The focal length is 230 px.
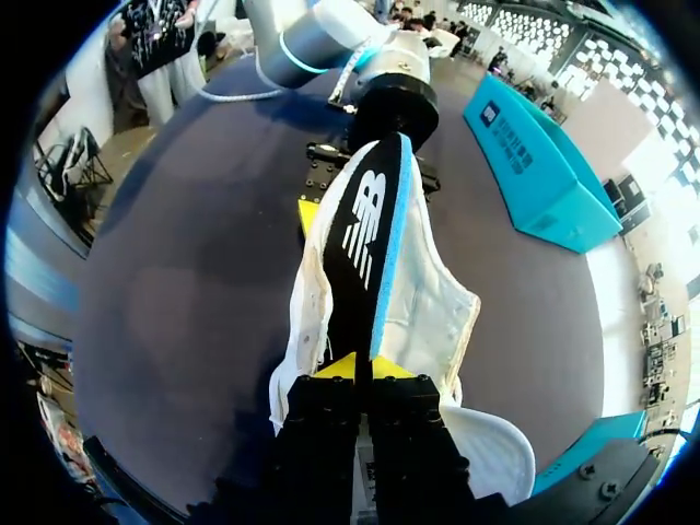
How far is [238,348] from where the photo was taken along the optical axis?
0.552 ft

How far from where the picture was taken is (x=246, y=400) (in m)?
0.152

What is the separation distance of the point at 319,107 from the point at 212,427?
0.460m

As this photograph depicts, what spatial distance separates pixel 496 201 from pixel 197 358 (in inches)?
17.64

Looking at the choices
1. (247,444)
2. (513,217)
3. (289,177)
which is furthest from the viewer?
(513,217)

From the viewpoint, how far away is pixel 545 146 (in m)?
0.232

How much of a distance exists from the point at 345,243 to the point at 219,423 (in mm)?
189

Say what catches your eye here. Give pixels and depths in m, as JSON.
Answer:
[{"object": "black insole", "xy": [365, 231], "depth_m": 0.112}]

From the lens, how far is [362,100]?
14.9cm

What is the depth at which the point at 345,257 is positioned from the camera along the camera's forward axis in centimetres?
12.0

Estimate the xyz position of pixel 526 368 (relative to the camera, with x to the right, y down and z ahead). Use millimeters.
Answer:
(210, 129, 226)

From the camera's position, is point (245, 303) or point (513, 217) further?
point (513, 217)

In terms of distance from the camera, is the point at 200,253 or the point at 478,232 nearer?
the point at 200,253

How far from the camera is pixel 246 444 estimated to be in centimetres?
13.5

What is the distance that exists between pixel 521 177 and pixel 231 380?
465mm

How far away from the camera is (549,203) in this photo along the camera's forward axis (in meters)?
0.245

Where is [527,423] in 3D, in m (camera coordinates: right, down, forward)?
(0.215, 0.205, 0.195)

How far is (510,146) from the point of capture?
31.0 centimetres
